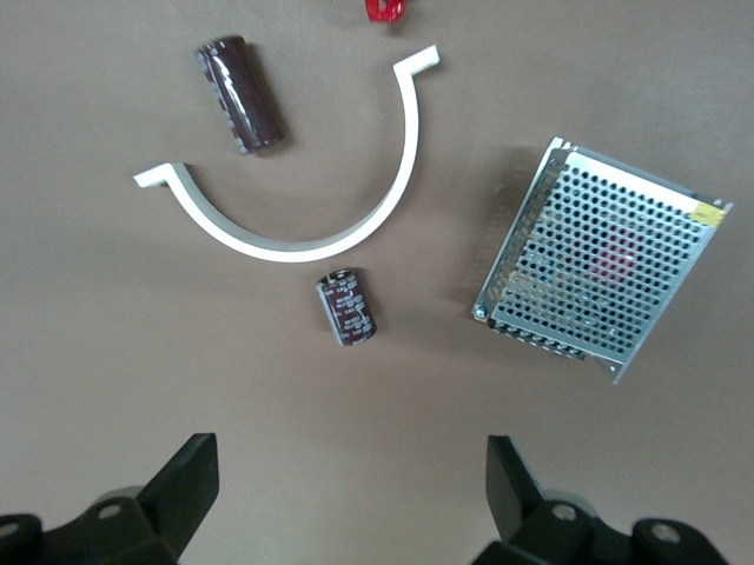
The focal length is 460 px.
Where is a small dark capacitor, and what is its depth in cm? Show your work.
Pixel: (349, 308)
Opposite edges: (333, 271), (358, 342)
Span in pixels = sqrt((358 - 333)^2 + (342 - 271)^2) = 75 px
Physical span: about 5.2 cm
Distance from the camera = focal length * physical span / span in pixels = 460 * 5.2 / 75 = 31.9 cm
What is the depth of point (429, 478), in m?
0.384
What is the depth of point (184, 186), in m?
0.285
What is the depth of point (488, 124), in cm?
28.4
